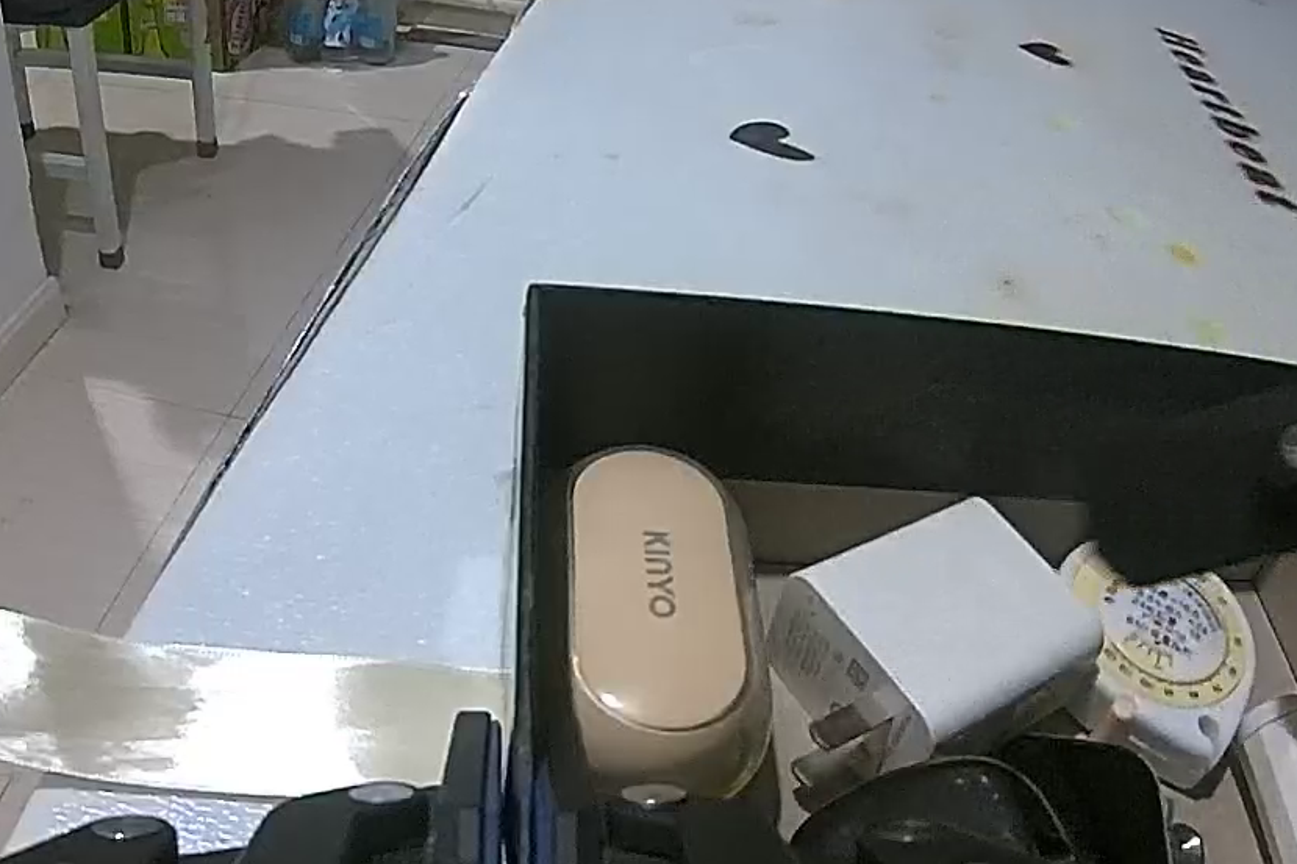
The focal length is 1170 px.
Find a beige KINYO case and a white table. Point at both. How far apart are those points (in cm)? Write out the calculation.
Beige KINYO case: at (658, 617), depth ≈ 18.7 cm
White table: at (916, 80), depth ≈ 46.1 cm
Gap across the image ≈ 24.1 cm
Depth gap = 46.1 − 18.7 = 27.4 cm
Total distance = √(gap across the image² + depth gap²) = √(24.1² + 27.4²) = 36.5 cm
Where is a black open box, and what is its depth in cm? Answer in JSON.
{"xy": [836, 360], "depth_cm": 21.3}
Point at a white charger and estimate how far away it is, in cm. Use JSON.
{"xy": [928, 627], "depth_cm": 20.2}
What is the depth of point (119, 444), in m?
1.316
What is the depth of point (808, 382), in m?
0.217
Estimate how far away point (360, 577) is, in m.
0.244
